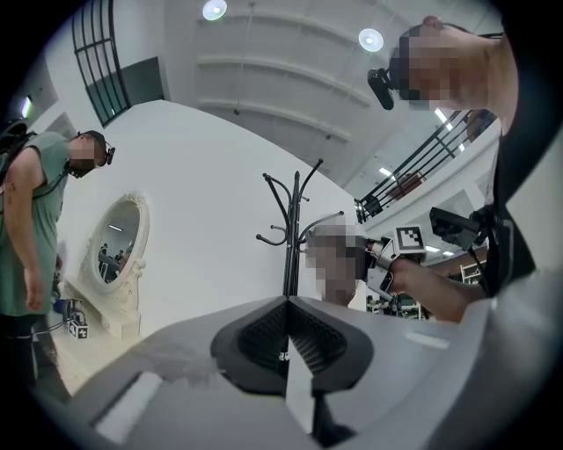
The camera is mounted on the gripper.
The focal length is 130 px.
Measured from the camera, the farther of the coat stand at (290, 237) and the spot at pixel (361, 153) is the spot at pixel (361, 153).
The spot at pixel (244, 238) sits 72.4 centimeters from the camera.
Seen from the camera, the spot at pixel (260, 116) lies at a depth of 361.3 centimeters.
In terms of distance to the camera, between the spot at pixel (260, 279) and the spot at pixel (218, 128) the larger belongs to the spot at pixel (218, 128).
The distance between the lens and the spot at pixel (182, 305) is 48.3 centimeters.
From the lens, the spot at pixel (387, 243) is about 23.8 centimeters away.
A string stretched from the coat stand at (290, 237) to the spot at pixel (260, 116) would measure 489.9 centimeters.
